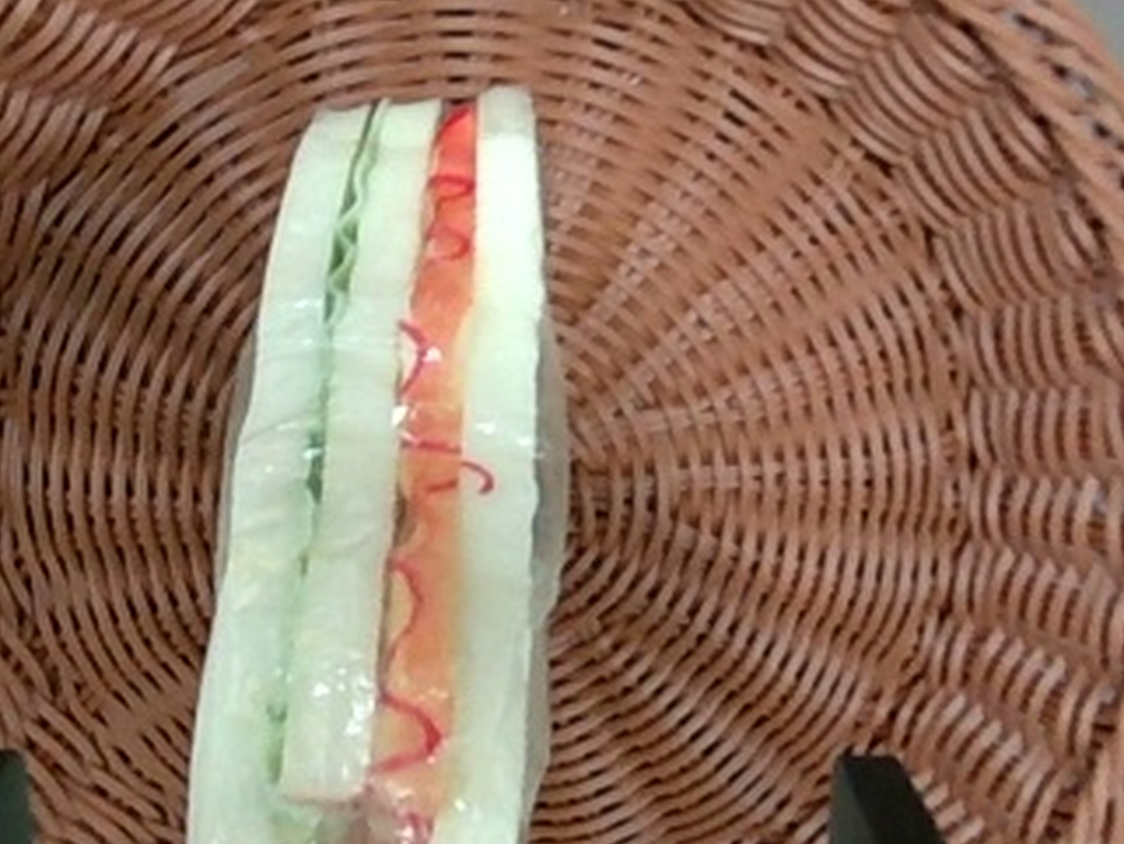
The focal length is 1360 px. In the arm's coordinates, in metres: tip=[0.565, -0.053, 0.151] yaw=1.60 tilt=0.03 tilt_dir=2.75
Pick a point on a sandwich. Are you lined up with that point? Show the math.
Sandwich: at (393, 534)
Spot straight below the gripper: (455, 655)
Offset right in the picture ≈ -0.011 m
Offset up in the picture ≈ 0.014 m
Picture right, in the arm's axes = (cos(yaw), sin(yaw)) = (cos(1.60), sin(1.60)) = (-0.029, 1.000)
Picture up, in the arm's axes = (-sin(yaw), cos(yaw)) = (-1.000, -0.029)
Move = offset right * picture right + offset up * picture up = -0.011 * (-0.029, 1.000) + 0.014 * (-1.000, -0.029) = (-0.014, -0.011) m
Target = tip + move = (0.565, -0.053) + (-0.014, -0.011) = (0.551, -0.064) m
Length of the move = sqrt((-0.014)^2 + (-0.011)^2) = 0.018 m
Lined up (within 0.02 m)? 0.018 < 0.02, so yes
